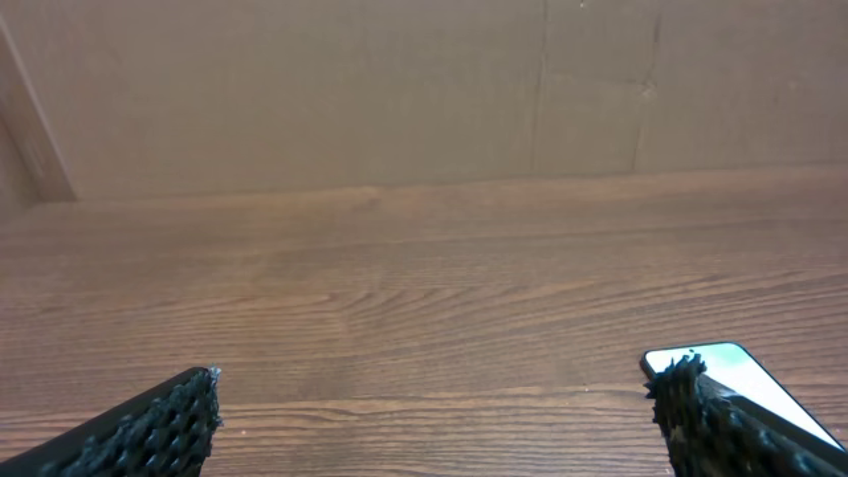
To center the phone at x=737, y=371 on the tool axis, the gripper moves 21 centimetres right and 14 centimetres down.
